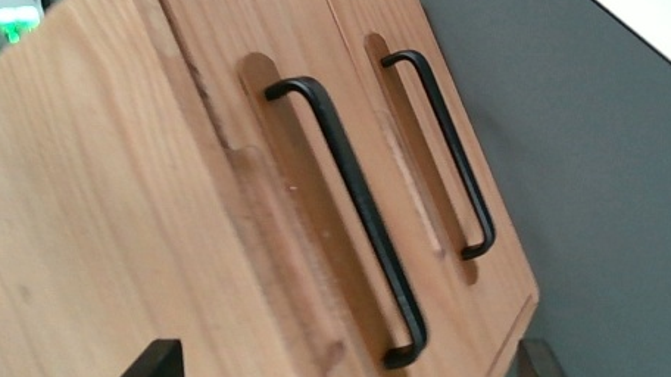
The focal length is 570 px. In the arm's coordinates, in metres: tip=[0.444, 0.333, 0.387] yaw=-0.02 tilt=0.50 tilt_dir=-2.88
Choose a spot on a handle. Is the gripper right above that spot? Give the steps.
Handle: pixel (306, 87)
Spot straight below the gripper: (582, 106)
Gap right in the image ≈ -0.097 m
Gap up in the image ≈ 0.049 m
Image right, in the arm's axes = (cos(yaw), sin(yaw)) = (cos(-0.02), sin(-0.02)) = (1.000, -0.020)
Image up, in the arm's axes = (-sin(yaw), cos(yaw)) = (0.020, 1.000)
Move = gap right * image right + gap up * image up = -0.097 * (1.000, -0.020) + 0.049 * (0.020, 1.000) = (-0.096, 0.051) m
Goal = tip + move = (0.444, 0.333) + (-0.096, 0.051) = (0.348, 0.384) m
Distance to move = sqrt((-0.096)^2 + 0.051^2) = 0.109 m
Lined up (within 0.02 m)? 0.109 >= 0.02, so no
